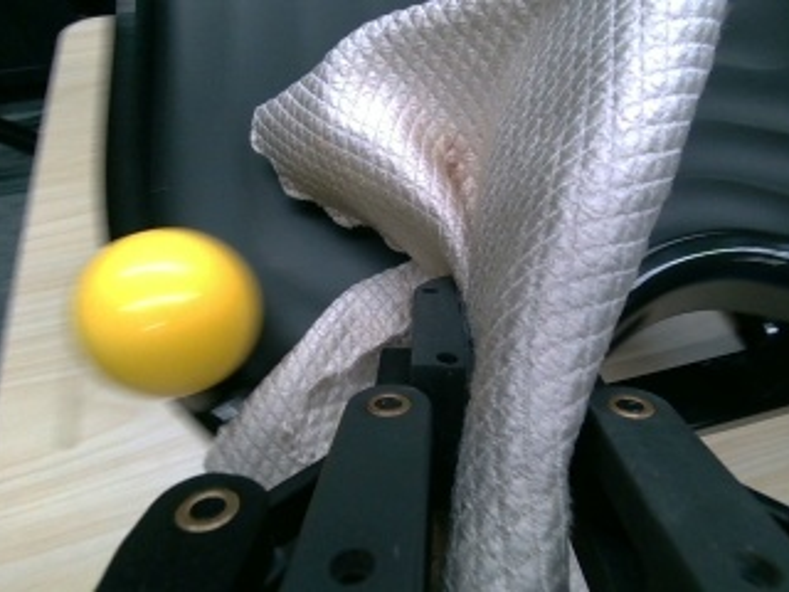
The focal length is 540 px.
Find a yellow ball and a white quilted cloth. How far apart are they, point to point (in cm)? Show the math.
Yellow ball: pixel (168, 314), depth: about 9.7 cm
White quilted cloth: pixel (477, 131), depth: about 11.9 cm
Gap in the image plane: about 7.1 cm
Depth gap = 11.9 - 9.7 = 2.2 cm
Straight-line distance = sqrt(gap in the image plane^2 + depth gap^2) = sqrt(7.1^2 + 2.2^2) = 7.4 cm
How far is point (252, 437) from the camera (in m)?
0.123
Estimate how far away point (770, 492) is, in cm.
21.6
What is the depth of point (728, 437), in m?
0.229
